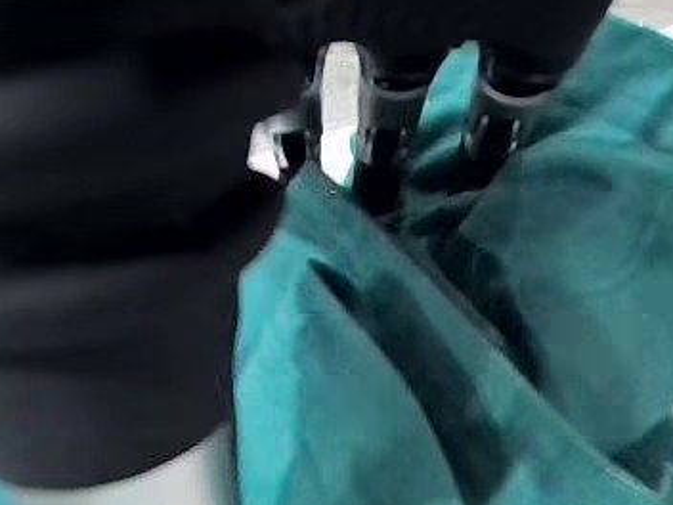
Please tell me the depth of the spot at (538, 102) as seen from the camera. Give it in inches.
4.8 in
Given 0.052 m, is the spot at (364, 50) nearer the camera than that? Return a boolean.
False
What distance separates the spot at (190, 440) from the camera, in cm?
6.5 cm
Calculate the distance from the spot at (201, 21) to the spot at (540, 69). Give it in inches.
2.7 in
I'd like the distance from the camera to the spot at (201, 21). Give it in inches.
2.6 in
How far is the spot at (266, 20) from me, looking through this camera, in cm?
7.5 cm
